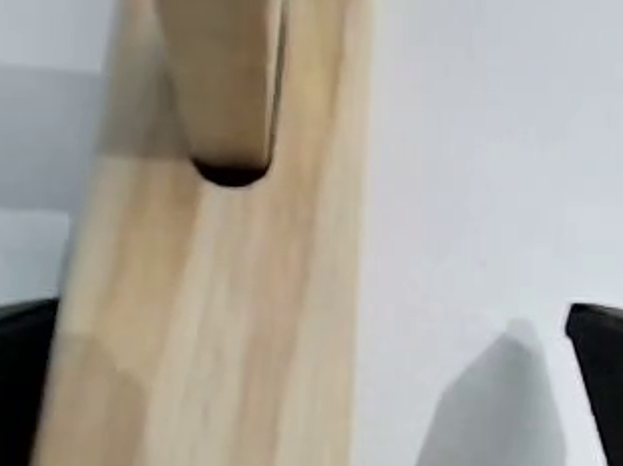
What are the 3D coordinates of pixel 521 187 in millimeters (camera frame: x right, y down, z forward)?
(40, -8, 119)

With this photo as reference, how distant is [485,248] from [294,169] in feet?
0.15

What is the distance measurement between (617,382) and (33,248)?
0.09 meters

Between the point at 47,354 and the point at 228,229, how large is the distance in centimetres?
3.0

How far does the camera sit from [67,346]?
73 mm

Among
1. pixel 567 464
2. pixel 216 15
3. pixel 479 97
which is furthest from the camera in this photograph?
pixel 479 97

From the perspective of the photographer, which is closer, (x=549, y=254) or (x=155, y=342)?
(x=155, y=342)

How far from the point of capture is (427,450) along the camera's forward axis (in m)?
0.10

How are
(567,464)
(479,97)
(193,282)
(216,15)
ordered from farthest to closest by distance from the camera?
(479,97) → (567,464) → (193,282) → (216,15)

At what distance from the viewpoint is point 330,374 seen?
0.07m

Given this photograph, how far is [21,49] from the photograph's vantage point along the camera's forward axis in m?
0.12

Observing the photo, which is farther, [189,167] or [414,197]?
[414,197]

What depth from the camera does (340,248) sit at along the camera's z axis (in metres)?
0.08

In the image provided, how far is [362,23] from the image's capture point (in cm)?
9.2

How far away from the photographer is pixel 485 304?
4.27 inches

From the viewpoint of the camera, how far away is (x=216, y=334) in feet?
0.24

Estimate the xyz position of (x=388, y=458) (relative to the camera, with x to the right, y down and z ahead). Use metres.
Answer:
(0.013, 0.037, 0.097)

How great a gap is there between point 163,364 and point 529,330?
6.7 cm

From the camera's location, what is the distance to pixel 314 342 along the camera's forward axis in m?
0.07

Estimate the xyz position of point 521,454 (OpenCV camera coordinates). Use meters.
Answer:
(0.035, 0.037, 0.099)

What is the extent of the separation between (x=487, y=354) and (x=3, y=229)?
86mm
